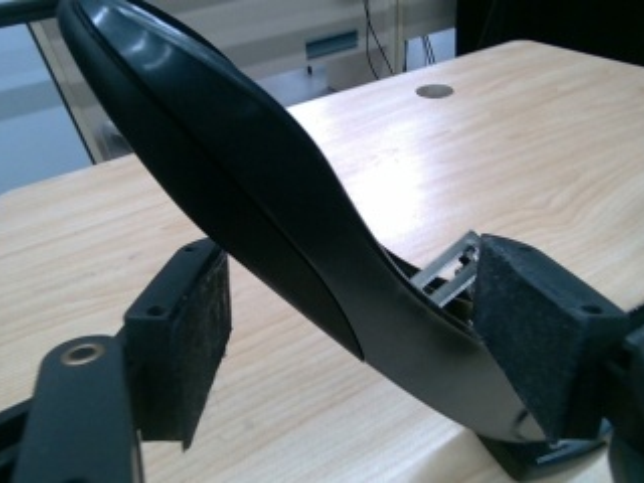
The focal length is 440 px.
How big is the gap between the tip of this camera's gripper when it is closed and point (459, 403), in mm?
64

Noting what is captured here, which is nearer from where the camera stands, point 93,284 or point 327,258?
point 327,258

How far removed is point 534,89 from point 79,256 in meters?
0.56

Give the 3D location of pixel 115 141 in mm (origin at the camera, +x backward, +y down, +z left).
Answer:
(-1950, -452, 938)

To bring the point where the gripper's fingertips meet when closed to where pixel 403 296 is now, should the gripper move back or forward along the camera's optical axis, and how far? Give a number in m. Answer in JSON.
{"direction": "back", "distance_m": 0.020}

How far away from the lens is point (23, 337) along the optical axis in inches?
12.14

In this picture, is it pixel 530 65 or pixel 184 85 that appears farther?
pixel 530 65

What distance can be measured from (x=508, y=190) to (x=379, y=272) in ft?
1.15

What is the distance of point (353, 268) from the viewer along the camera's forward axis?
0.09 metres

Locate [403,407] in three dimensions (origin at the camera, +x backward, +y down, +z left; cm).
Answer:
(-24.5, 9.3, -4.5)

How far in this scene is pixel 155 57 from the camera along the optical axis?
0.06m

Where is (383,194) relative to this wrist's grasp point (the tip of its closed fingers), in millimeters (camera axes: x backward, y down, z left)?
(-296, -51, -51)

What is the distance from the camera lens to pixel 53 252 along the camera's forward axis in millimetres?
384

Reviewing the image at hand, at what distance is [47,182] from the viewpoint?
489 millimetres

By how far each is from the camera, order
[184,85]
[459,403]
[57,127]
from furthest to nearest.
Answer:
1. [57,127]
2. [459,403]
3. [184,85]

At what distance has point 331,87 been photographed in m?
2.18

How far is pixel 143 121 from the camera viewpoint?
6.5 centimetres

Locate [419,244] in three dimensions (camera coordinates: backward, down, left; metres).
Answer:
(-0.350, 0.002, -0.077)

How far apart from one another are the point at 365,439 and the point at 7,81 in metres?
1.37

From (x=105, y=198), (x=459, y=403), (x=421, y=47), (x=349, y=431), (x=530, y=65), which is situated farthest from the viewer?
(x=421, y=47)

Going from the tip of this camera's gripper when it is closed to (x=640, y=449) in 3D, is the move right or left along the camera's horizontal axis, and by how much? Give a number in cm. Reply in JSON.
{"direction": "right", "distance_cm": 3.8}

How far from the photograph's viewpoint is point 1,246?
1.308 feet

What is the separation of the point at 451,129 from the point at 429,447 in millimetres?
368

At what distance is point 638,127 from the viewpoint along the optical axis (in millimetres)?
462

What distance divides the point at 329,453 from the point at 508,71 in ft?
1.93

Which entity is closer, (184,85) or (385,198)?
(184,85)

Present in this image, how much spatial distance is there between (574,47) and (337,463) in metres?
1.41
